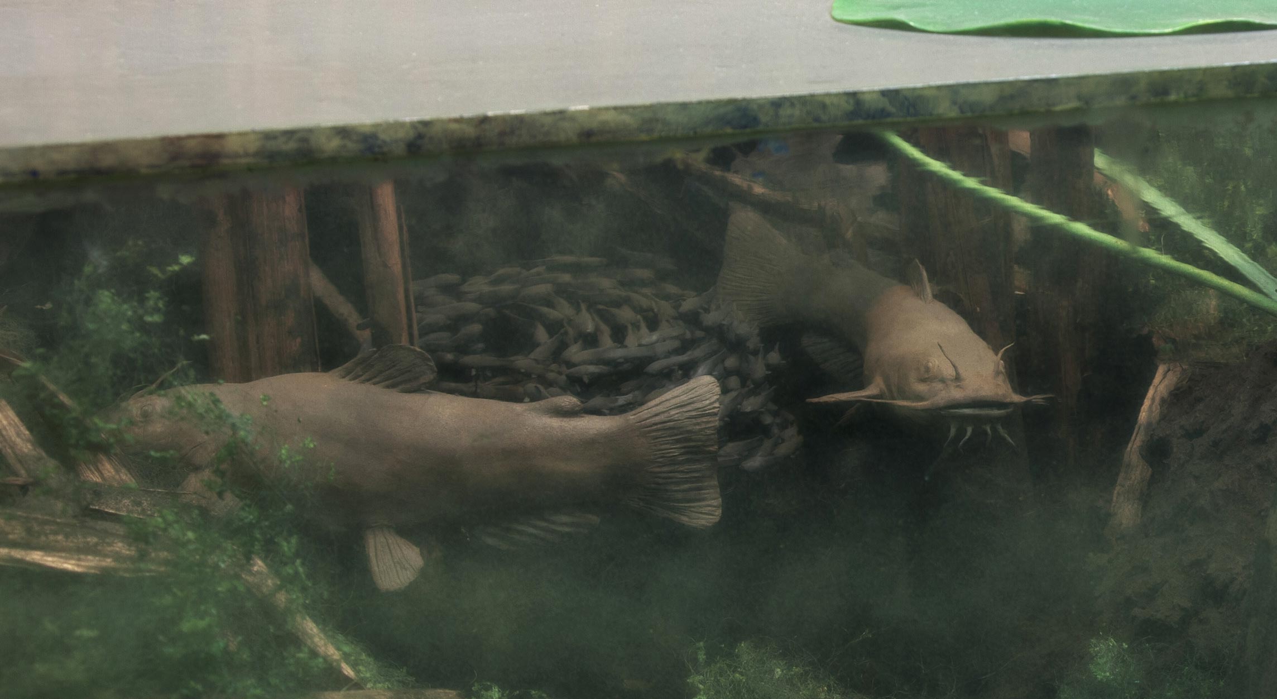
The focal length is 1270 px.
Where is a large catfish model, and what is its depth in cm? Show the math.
Pixel: (445, 453)
Endpoints: (107, 417), (715, 473)
Span in the image = sqrt((715 - 107)^2 + (473 - 417)^2) = 611 px
True span: about 55.0 cm
Distance = focal length * true span / span in the image = 1270 * 55.0 / 611 = 114.3 cm
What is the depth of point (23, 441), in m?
1.108
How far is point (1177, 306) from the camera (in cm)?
121.7
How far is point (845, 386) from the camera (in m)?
1.175
